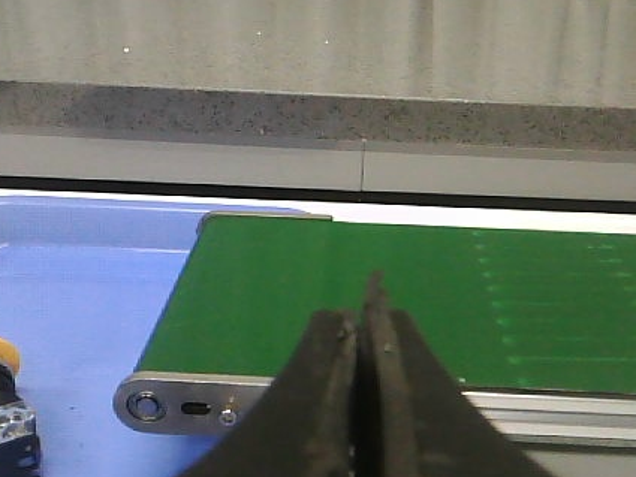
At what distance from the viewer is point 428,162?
611 mm

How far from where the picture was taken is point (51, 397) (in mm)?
400

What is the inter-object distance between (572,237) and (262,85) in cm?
29.0

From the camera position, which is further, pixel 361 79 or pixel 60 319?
pixel 361 79

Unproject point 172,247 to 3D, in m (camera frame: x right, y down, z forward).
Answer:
(-0.104, 0.006, 0.536)

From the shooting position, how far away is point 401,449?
80mm

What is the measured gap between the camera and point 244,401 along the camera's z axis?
0.307 m

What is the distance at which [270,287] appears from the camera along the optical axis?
375 mm

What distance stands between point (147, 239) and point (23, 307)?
3.80 inches

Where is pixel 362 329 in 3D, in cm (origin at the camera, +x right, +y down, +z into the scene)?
(0.7, 1.5, 12.1)

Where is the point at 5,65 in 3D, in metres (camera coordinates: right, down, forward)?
(-0.260, -0.146, 0.625)

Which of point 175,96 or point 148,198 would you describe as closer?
point 175,96

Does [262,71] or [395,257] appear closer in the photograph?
[395,257]

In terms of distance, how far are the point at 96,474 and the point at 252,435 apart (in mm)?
299

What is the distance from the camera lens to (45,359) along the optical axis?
0.427 m

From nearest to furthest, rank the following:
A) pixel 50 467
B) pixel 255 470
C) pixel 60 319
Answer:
pixel 255 470, pixel 50 467, pixel 60 319

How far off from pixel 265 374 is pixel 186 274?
9.4cm

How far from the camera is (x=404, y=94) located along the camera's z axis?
1.920ft

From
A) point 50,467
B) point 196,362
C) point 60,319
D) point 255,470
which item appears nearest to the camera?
point 255,470

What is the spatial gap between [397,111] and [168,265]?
0.709 ft

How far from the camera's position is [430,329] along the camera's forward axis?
1.122 feet

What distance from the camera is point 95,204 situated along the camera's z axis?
0.537 metres

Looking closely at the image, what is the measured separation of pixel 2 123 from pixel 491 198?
40.9 centimetres
